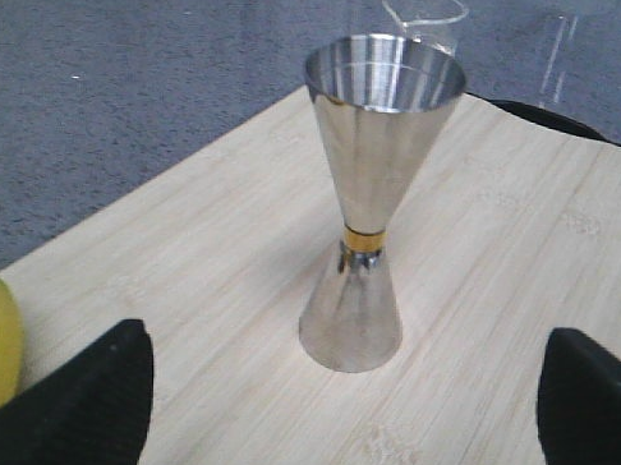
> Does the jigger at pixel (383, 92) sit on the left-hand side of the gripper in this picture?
No.
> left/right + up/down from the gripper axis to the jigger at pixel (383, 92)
0.5 inches to the right, then 1.2 inches up.
